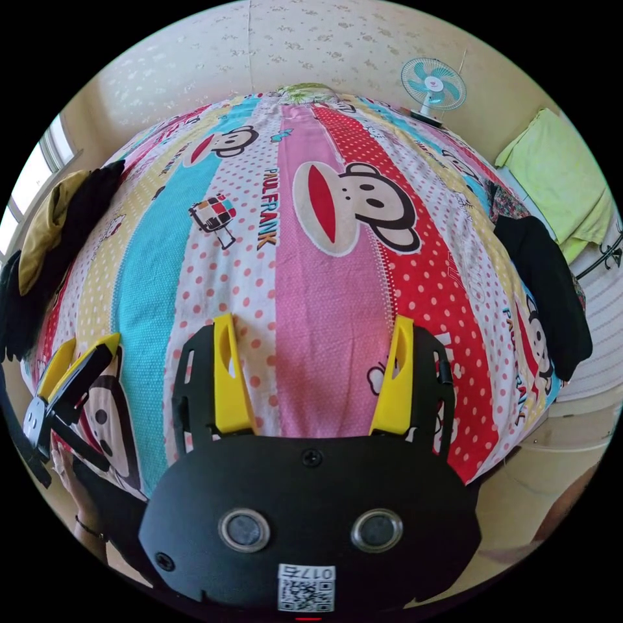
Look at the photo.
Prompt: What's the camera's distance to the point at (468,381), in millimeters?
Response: roughly 125 millimeters

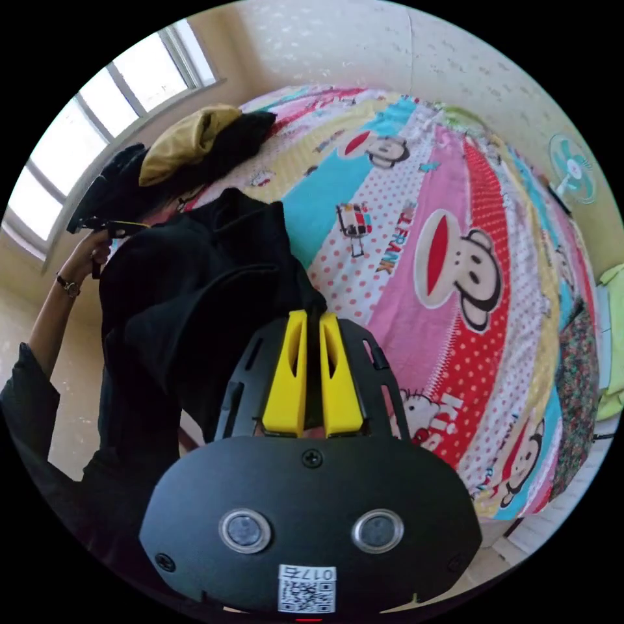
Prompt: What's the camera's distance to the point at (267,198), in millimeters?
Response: roughly 266 millimeters

